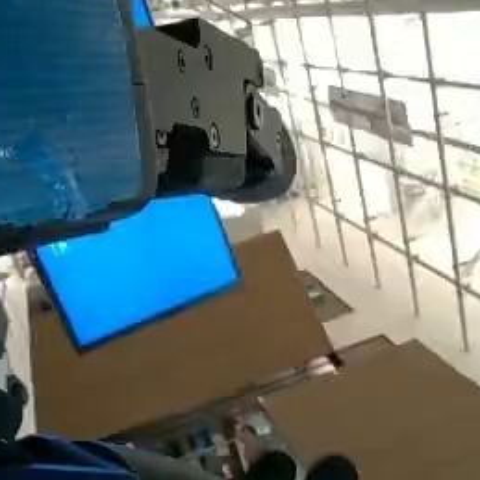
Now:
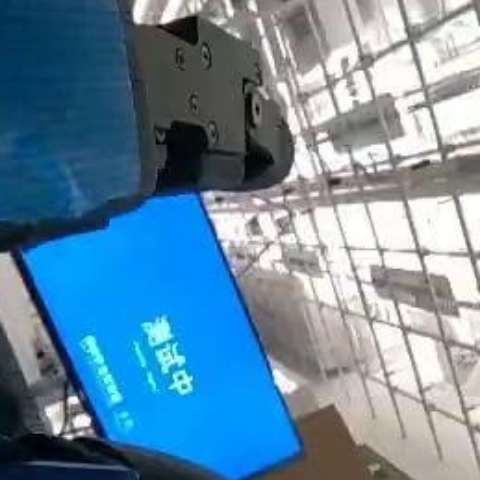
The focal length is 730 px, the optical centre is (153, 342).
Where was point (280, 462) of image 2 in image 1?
[217, 289]
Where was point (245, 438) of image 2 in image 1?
[183, 266]
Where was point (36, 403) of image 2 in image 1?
out of view
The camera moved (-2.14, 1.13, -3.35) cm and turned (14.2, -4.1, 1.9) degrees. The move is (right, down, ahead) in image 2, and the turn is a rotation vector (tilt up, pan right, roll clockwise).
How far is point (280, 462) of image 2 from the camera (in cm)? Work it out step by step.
In image 1: (217, 289)
Lens distortion: small
Corrected for the turn = (217, 289) rotated by (-14.2, 4.1, -1.9) degrees = (273, 469)
Shift in x = 273 − 280 = -7 px, too small to triangulate
Depth by eye ≈ 142.0 cm
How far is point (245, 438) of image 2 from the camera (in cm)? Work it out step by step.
In image 1: (183, 266)
Lens distortion: small
Corrected for the turn = (183, 266) rotated by (-14.2, 4.1, -1.9) degrees = (237, 446)
Shift in x = 237 − 245 = -8 px, too small to triangulate
Depth by eye ≈ 140.2 cm
